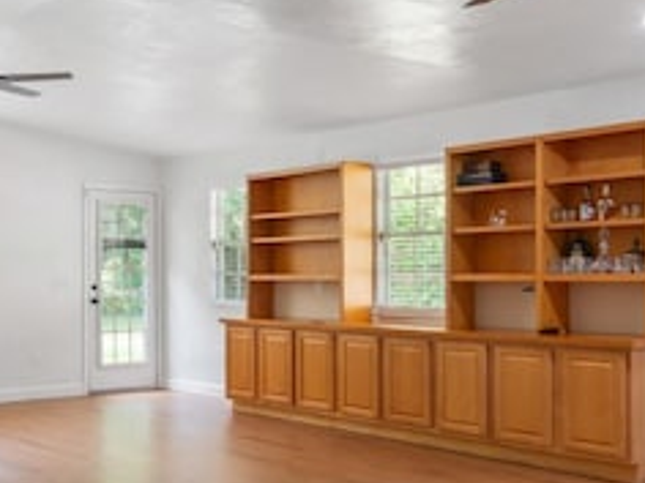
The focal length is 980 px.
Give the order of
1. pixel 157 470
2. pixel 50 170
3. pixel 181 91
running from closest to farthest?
pixel 157 470, pixel 181 91, pixel 50 170

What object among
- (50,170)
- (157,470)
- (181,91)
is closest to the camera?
(157,470)

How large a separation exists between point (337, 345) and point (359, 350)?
0.86 ft

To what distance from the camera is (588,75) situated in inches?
258

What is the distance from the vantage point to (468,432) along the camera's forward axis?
265 inches

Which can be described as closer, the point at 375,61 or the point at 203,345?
the point at 375,61

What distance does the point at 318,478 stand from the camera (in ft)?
19.1

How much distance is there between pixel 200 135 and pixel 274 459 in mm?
3708

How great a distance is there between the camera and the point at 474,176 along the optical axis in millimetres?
7058

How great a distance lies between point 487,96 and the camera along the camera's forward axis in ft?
23.9

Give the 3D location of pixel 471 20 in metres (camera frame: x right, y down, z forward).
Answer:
(0.74, -1.13, 5.29)

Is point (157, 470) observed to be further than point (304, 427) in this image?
No

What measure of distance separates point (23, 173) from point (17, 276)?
100 cm

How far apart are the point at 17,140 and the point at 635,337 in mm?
5861

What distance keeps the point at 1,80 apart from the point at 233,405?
398 cm

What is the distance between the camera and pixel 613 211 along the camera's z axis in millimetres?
6527

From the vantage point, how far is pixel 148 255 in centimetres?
1027

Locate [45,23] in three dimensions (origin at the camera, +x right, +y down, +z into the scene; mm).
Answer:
(-1568, -1228, 5450)

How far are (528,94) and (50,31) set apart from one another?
11.0ft

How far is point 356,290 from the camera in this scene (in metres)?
8.06

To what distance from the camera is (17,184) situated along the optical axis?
30.1ft

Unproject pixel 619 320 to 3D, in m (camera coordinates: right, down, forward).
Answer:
(1.86, 0.52, 6.57)

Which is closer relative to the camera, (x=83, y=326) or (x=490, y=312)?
(x=490, y=312)
